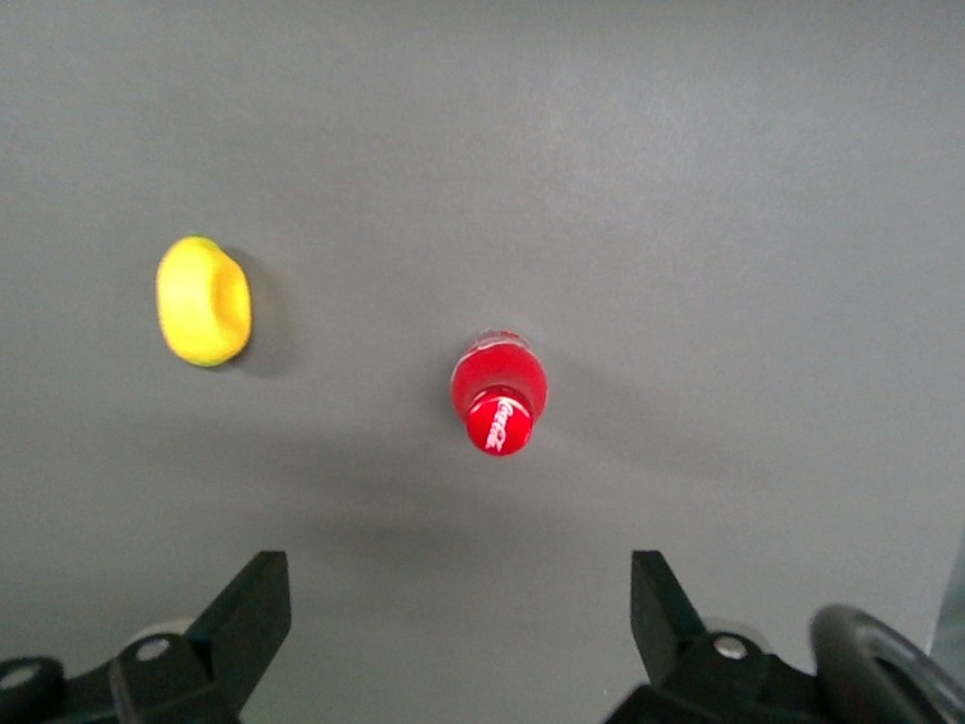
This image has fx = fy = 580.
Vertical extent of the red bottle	18.8 cm.
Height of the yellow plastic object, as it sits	5.2 cm.
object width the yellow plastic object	5.5 cm.
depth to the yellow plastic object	35.5 cm.
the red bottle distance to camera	23.2 cm.
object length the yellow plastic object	8.2 cm.
